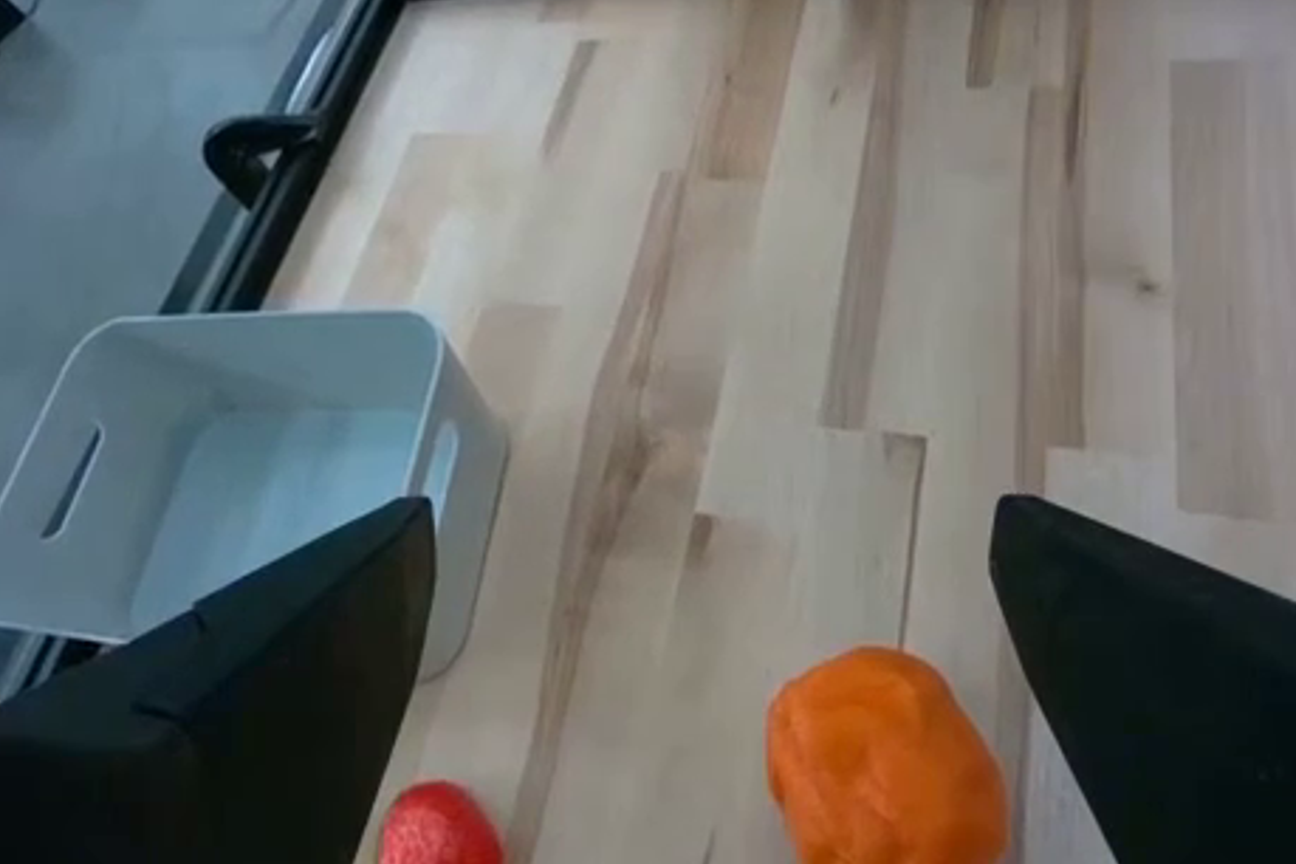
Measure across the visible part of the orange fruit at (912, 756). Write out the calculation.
Real size ~ 6.5 cm
Edge pixels: (766, 756), (995, 756)
Size in pixels = 995 - 766 = 229 px
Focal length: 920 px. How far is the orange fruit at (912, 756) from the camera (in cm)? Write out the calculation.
Distance = focal length * real size / size in pixels = 920 * 6.5 / 229 = 26.1 cm
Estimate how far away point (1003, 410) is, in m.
0.357
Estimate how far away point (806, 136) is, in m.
0.451
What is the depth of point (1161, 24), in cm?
42.1
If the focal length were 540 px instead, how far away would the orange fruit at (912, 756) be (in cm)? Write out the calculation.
Distance = focal length * real size / size in pixels = 540 * 6.5 / 229 = 15.3 cm
